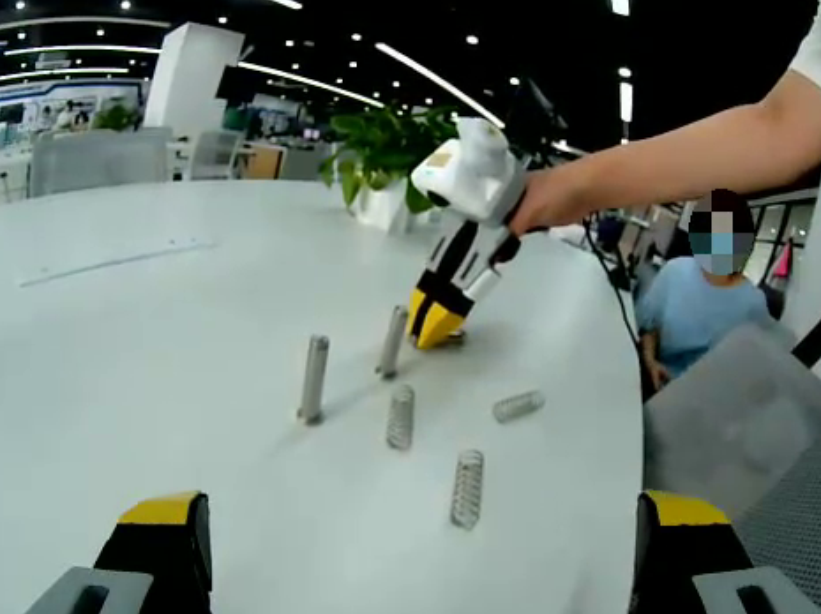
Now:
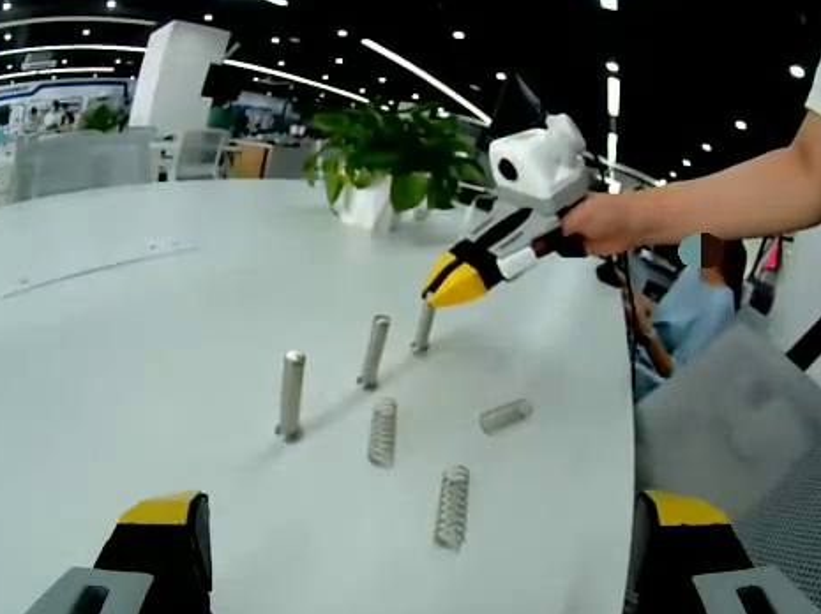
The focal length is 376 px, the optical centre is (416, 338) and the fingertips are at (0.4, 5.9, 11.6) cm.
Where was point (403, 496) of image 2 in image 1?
[418, 480]
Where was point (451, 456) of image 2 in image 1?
[465, 441]
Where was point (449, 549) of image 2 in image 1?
[463, 529]
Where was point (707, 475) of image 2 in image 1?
[713, 469]
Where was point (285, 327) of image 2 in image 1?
[303, 319]
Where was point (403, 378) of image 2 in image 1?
[420, 367]
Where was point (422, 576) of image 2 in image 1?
[436, 559]
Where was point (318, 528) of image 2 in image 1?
[336, 508]
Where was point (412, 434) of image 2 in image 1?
[428, 421]
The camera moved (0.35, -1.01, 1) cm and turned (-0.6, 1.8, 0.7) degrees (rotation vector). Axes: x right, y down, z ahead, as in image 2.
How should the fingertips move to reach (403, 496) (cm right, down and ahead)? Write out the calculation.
In image 1: (418, 480)
Lens distortion: too large to triangulate
Depth ≈ 19.9 cm
Right of the camera ≈ -0.7 cm
Down from the camera ≈ 8.9 cm
From the fingertips = (right, down, depth) - fingertips = (-0.7, 8.9, 19.9) - (0.4, 5.9, 11.6) = (-1.1, 3.0, 8.3) cm
Is that point where the fingertips would close? no
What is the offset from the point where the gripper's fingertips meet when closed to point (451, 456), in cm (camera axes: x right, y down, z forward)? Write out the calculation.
In image 1: (465, 441)
Lens distortion: small
With the camera's turn undone = (465, 441) rotated by (0.6, -1.8, -0.7) degrees = (454, 436)
Parallax in y = 436 - 456 = -20 px
Pixels from centre = 436 - 338 = 98 px
Depth = (focal length * move down - pixels from centre * move ahead) / parallax = (376 * (-1.01) - 98 * 1) / (-20) = (-379.76 - 98) / (-20) = -477.76 / (-20) = 23.9 cm
Right of the camera ≈ 2.3 cm
Down from the camera ≈ 7.7 cm
From the fingertips = (right, down, depth) - fingertips = (2.3, 7.7, 23.9) - (0.4, 5.9, 11.6) = (1.9, 1.8, 12.3) cm
Is that point where the fingertips would close? no
